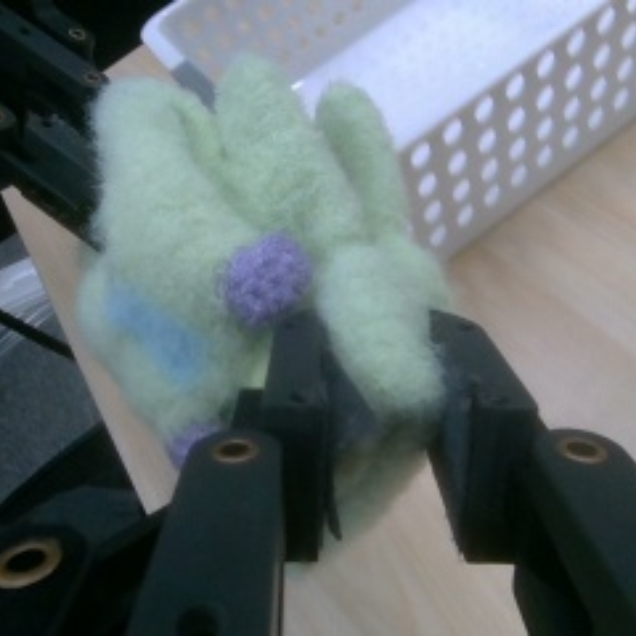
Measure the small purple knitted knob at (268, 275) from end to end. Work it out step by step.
Real size ≈ 1.4 cm
Edges: (229, 305), (304, 249)
Size in the image = √((304 - 229)² + (305 - 249)²) = 94 px
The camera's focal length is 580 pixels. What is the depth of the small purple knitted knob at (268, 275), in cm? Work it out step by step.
Distance from the camera = focal length · real size / size in the image = 580 · 1.4 / 94 = 8.6 cm
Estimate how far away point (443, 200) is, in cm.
23.1
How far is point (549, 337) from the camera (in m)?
0.228
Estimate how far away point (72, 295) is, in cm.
34.3
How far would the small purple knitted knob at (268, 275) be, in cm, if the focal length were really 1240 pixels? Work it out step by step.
Distance from the camera = focal length · real size / size in the image = 1240 · 1.4 / 94 = 18.5 cm
